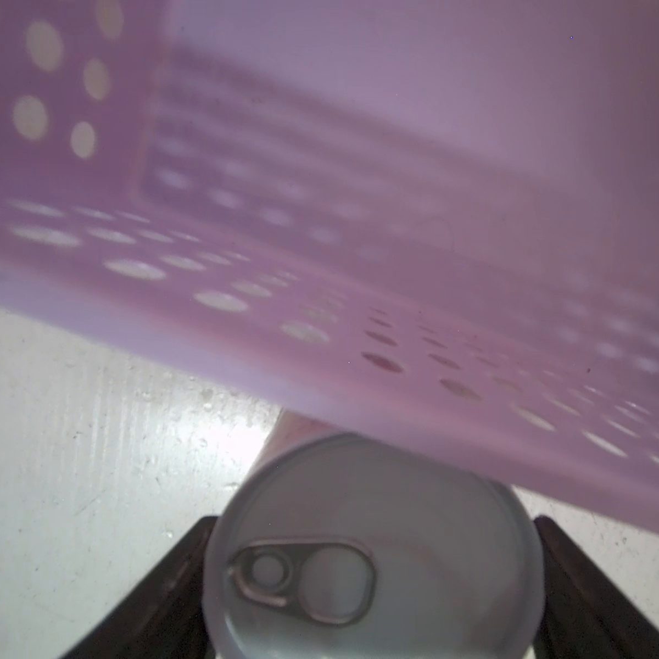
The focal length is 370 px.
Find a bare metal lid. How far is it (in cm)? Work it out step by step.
Position in the image: (354, 584)
Edges: (208, 546), (539, 546)
Size in the image = 539 − 208 = 331 px
Actual size ≈ 6.2 cm
Depth = focal length × actual size ÷ size in the image = 370 × 6.2 ÷ 331 = 6.9 cm
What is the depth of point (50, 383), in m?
0.136
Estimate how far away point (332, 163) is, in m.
0.126
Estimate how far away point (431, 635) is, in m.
0.068
